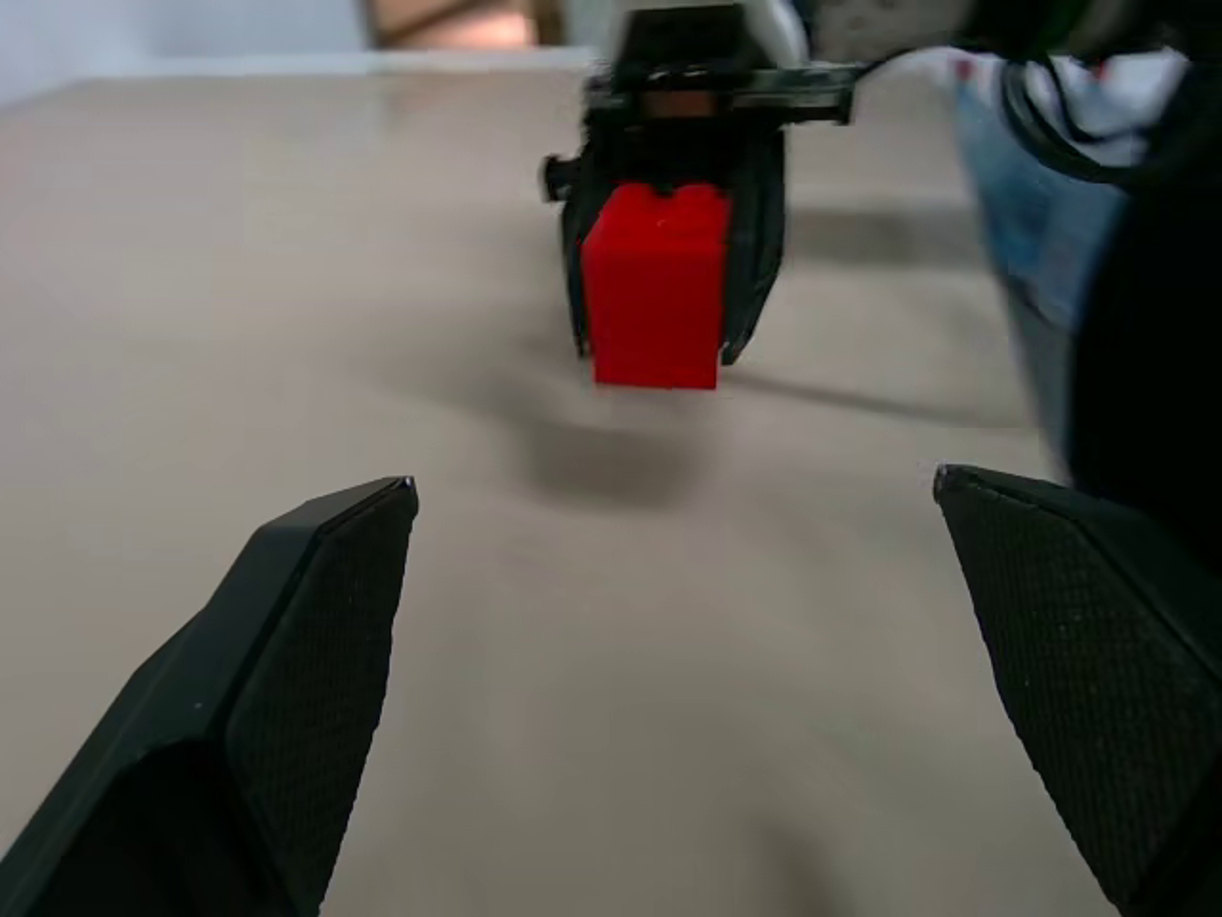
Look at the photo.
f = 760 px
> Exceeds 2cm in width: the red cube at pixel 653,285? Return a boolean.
True
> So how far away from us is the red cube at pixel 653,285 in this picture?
18.4cm.
